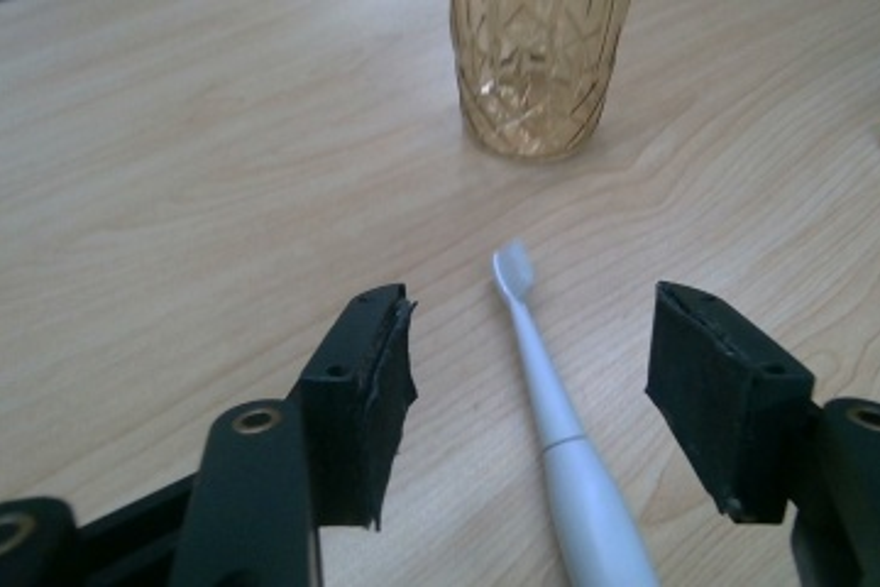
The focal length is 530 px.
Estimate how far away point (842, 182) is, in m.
0.248
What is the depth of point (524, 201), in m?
0.247
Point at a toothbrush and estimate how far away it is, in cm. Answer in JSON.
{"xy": [546, 392], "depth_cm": 18.9}
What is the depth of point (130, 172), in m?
0.265
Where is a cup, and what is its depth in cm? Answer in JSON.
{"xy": [536, 74], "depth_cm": 21.5}
